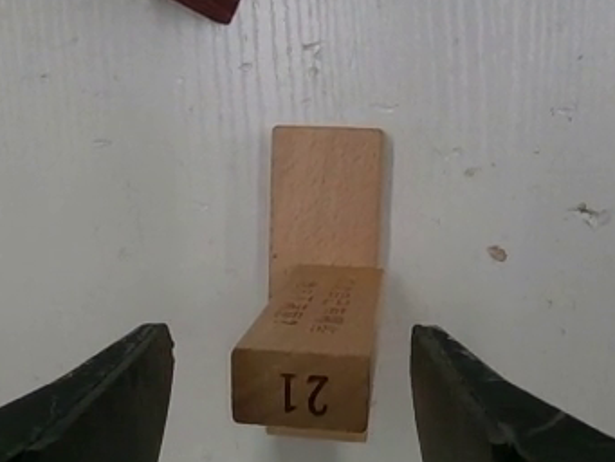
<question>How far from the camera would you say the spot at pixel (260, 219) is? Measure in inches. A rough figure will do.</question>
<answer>Depth: 8 in.</answer>
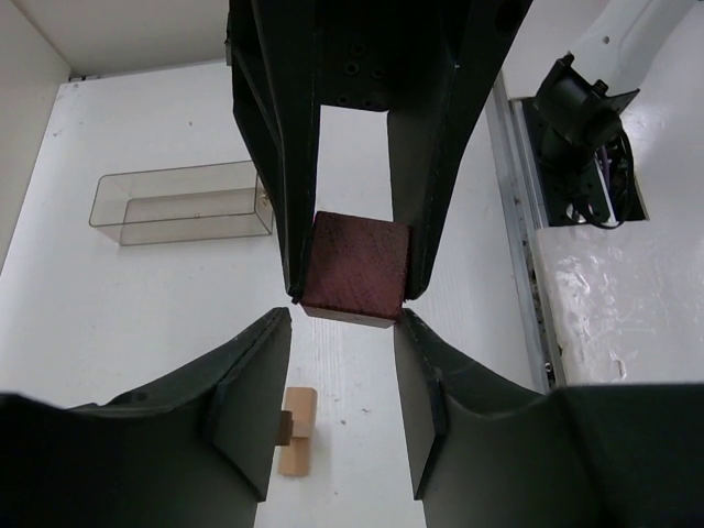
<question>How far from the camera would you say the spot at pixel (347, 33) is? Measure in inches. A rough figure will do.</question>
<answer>Depth: 5 in.</answer>
